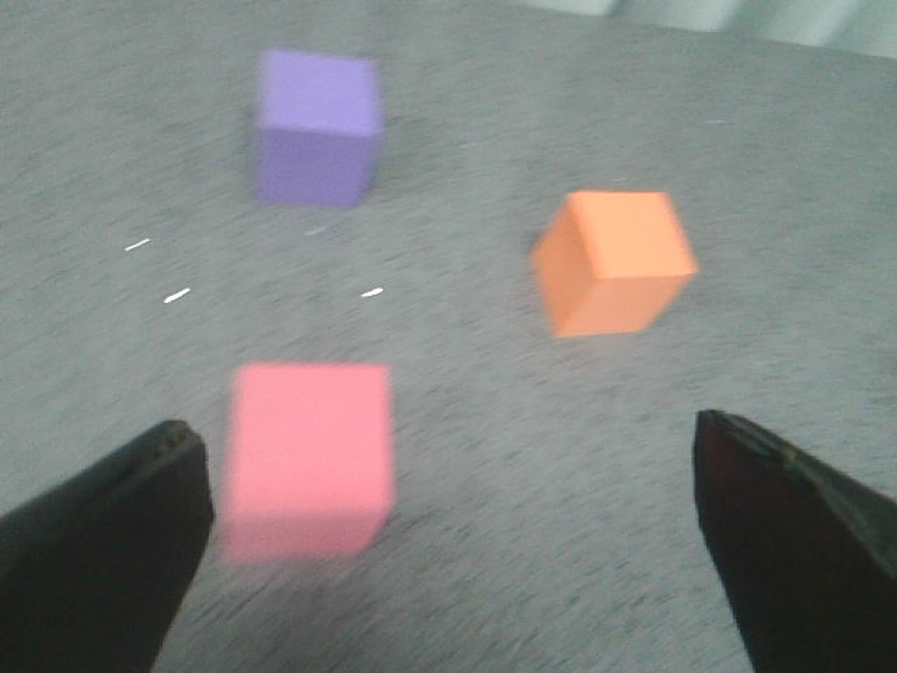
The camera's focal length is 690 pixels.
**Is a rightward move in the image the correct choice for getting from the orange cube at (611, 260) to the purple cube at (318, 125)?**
no

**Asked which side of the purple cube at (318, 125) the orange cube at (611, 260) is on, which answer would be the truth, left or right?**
right

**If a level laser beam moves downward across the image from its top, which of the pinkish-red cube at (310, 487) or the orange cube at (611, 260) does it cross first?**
the orange cube

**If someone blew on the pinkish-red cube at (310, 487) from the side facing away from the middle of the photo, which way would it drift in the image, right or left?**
right

